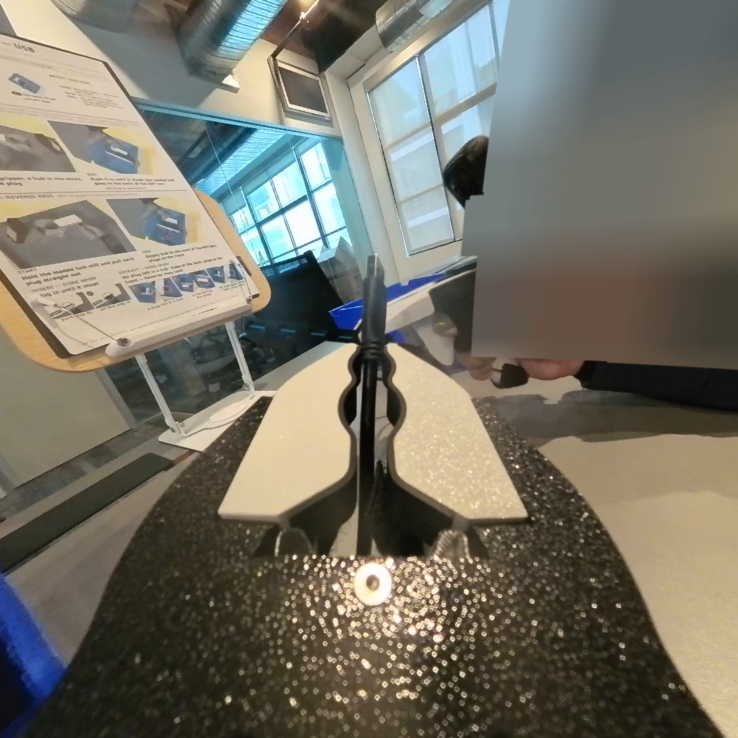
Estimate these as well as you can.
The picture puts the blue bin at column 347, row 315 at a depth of 0.56 metres.
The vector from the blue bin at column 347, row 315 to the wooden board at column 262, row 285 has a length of 0.17 metres.
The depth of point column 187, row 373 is 3.44 metres.
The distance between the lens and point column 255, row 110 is 3.00 metres.
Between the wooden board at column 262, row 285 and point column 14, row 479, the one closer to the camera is the wooden board at column 262, row 285.
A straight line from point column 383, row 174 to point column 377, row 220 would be 0.57 metres long.
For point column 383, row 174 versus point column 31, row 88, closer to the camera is point column 31, row 88.
